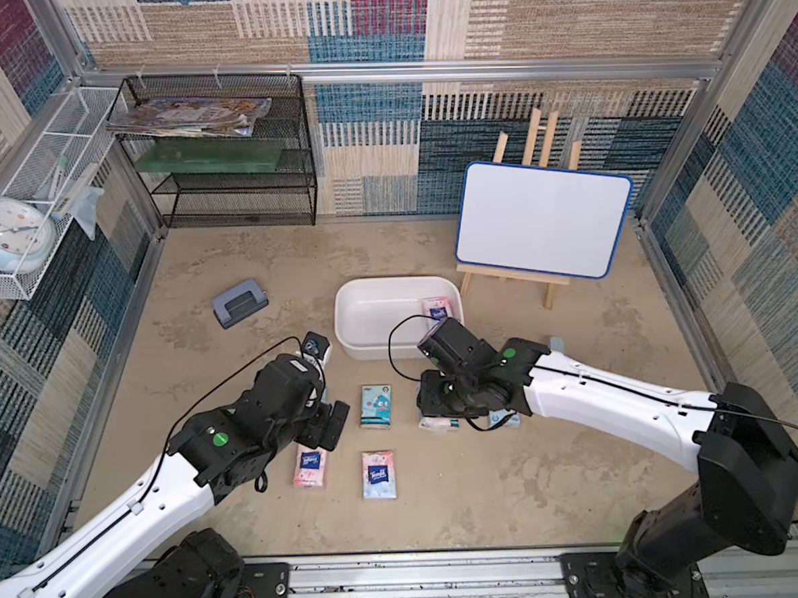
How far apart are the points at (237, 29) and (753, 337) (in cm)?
107.8
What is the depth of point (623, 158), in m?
1.156
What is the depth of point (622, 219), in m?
0.944
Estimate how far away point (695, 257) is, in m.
1.091
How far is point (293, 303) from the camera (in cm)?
107.3
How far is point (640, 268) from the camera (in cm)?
114.2
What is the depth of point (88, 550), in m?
0.443
